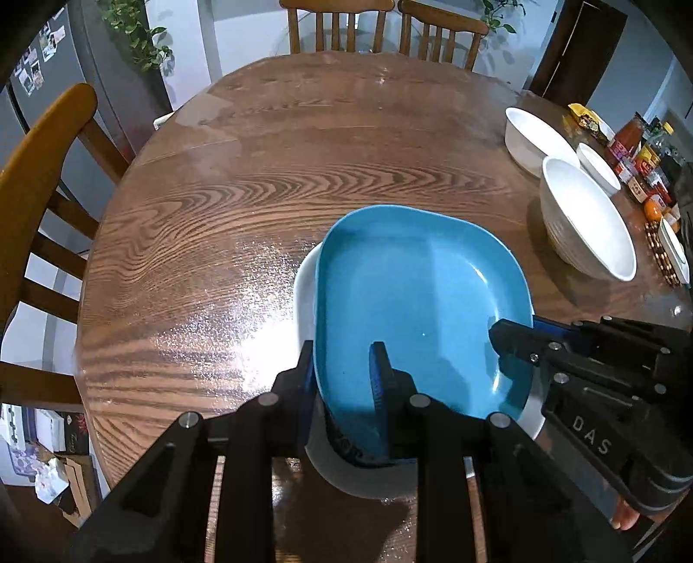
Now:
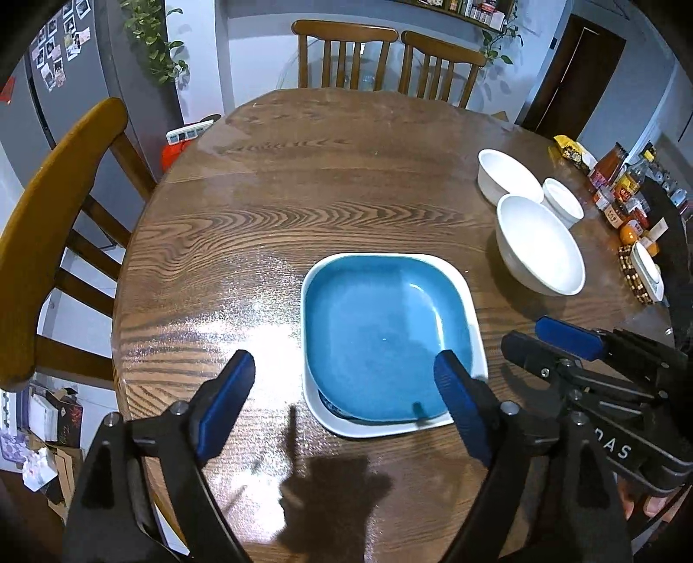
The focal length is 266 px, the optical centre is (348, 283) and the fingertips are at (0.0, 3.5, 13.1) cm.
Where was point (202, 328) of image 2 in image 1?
[170, 344]
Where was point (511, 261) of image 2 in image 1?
[562, 235]
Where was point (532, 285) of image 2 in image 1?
[583, 265]
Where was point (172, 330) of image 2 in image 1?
[135, 347]
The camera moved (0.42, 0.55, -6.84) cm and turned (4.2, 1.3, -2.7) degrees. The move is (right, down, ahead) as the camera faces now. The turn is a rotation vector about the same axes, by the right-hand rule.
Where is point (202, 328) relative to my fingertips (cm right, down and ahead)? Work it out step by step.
Match in image 1: (170, 344)
Lens distortion: too large to triangulate
Depth ≈ 20.4 cm
Right of the camera ≈ -12.6 cm
Down from the camera ≈ 3.9 cm
From the fingertips = (right, down, depth) − fingertips = (-12.6, 3.9, 20.4) − (0.0, 3.5, 13.1) = (-12.6, 0.4, 7.3) cm
If I closed now, would that point be between the fingertips? no
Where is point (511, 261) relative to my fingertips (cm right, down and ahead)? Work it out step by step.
Match in image 1: (562, 235)
Lens distortion: too large to triangulate
Depth ≈ 23.0 cm
Right of the camera ≈ 16.4 cm
Down from the camera ≈ -2.1 cm
From the fingertips = (right, down, depth) − fingertips = (16.4, -2.1, 23.0) − (0.0, 3.5, 13.1) = (16.4, -5.6, 9.9) cm
If I closed now, would that point be between the fingertips? no
